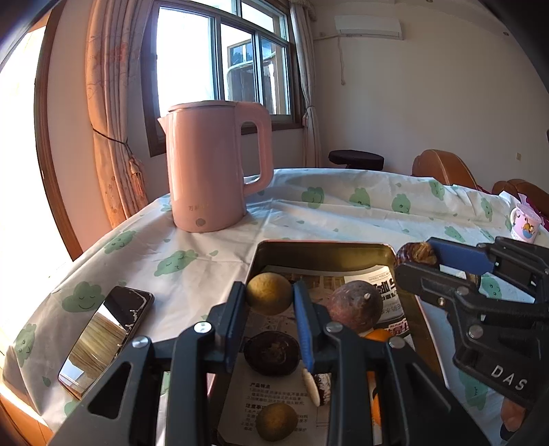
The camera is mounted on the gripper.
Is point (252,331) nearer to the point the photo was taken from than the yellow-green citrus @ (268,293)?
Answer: Nope.
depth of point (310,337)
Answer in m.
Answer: 0.07m.
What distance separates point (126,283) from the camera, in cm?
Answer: 23cm.
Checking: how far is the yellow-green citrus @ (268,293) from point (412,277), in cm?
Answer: 8cm.
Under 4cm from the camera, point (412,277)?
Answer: Nope.
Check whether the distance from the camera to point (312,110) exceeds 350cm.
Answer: Nope.
